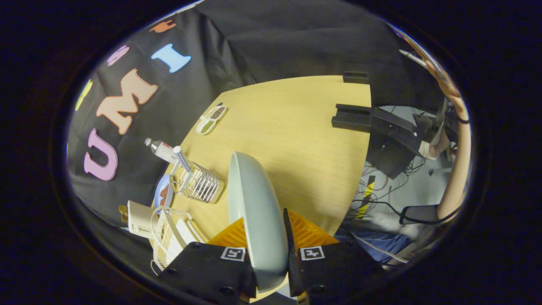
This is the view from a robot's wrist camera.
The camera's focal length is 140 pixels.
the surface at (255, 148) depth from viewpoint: 334 mm
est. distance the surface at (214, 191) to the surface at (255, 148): 150 mm
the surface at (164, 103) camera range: 563 mm
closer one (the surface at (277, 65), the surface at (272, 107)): The surface at (272, 107)
